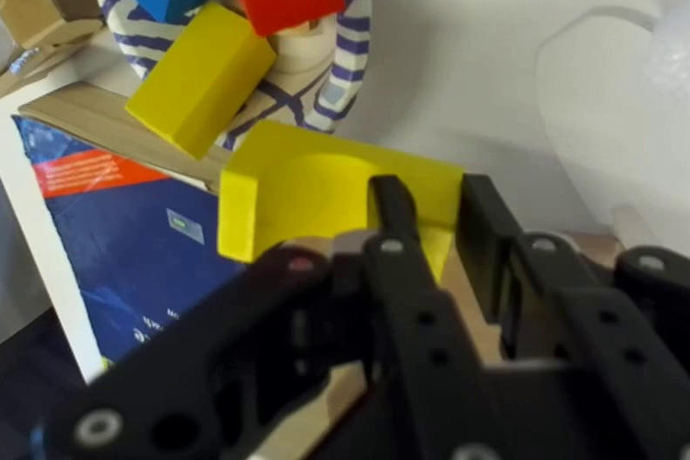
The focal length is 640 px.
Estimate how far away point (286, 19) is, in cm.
20.5
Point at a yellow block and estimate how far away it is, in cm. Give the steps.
Position in the image: (207, 73)
Endpoints: (167, 50), (240, 107)
Size in pixels = sqrt((240 - 167)^2 + (107 - 50)^2) = 93 px
Physical size: about 4.0 cm
Depth = focal length * physical size / size in pixels = 640 * 4.0 / 93 = 27.5 cm
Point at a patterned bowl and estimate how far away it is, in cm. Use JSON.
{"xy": [304, 95], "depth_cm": 27.1}
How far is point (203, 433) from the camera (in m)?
0.084
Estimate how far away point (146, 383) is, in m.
0.089
